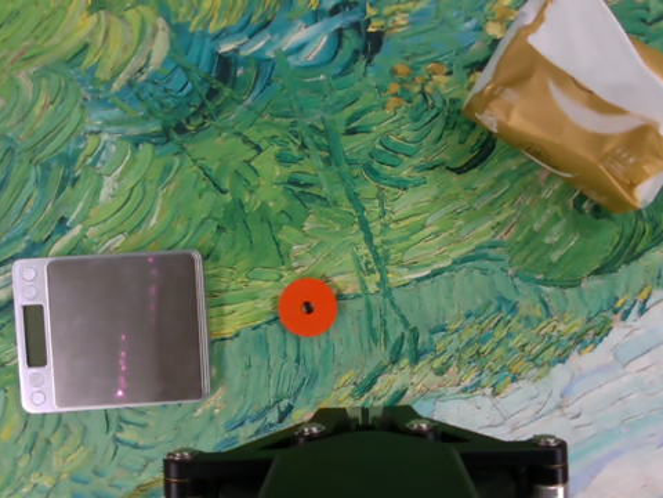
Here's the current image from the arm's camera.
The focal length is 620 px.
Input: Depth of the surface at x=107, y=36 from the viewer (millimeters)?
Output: 440 millimeters
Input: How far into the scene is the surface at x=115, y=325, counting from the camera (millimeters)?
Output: 431 millimeters
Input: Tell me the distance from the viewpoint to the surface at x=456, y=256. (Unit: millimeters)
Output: 436 millimeters
